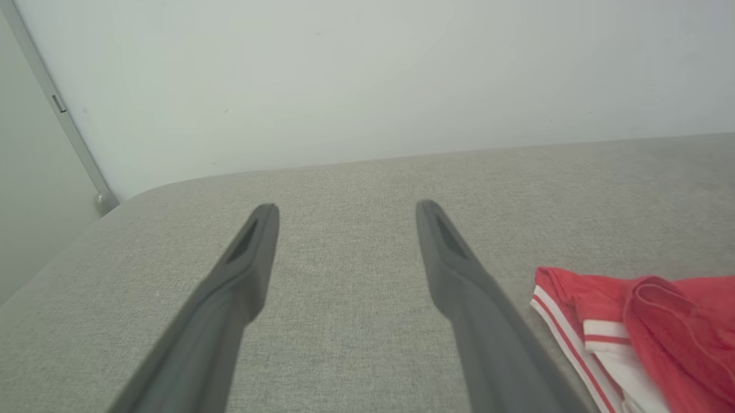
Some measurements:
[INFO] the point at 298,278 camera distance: 0.295 m.
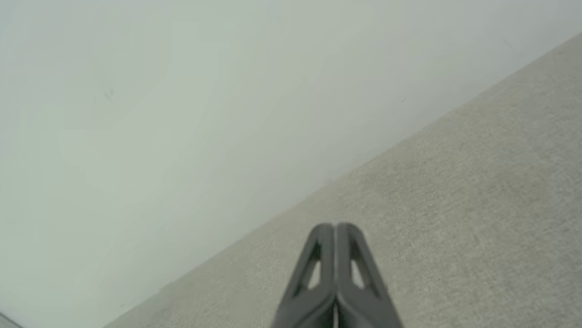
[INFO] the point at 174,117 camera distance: 0.709 m.
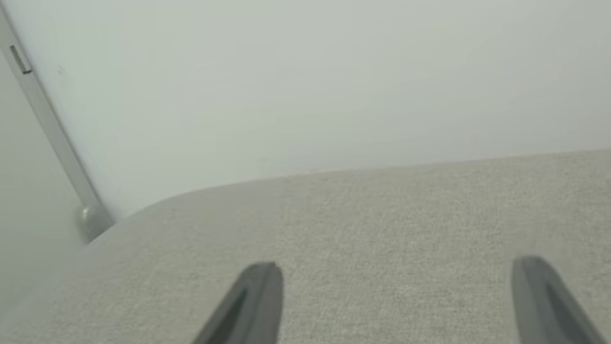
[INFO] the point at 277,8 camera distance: 0.700 m.
